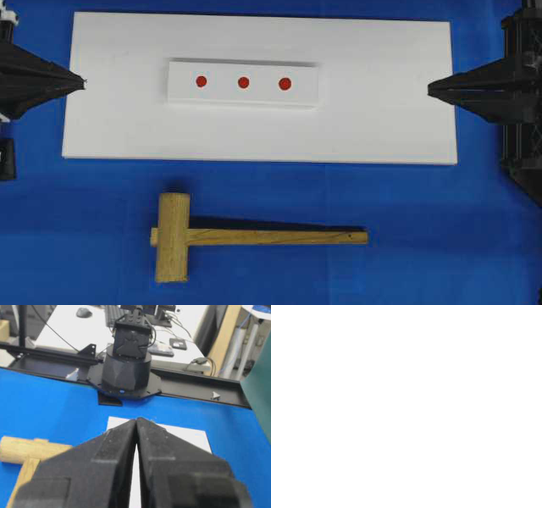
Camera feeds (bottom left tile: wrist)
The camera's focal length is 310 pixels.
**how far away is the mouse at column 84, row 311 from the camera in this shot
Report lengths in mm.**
1431 millimeters.

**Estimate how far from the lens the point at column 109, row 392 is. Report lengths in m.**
The depth is 0.740 meters.

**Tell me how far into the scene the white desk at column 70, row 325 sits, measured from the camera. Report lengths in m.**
Depth: 1.304 meters.

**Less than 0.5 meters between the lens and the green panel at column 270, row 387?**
Nope

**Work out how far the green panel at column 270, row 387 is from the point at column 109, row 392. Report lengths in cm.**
36.4 centimeters

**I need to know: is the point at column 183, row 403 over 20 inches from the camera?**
Yep

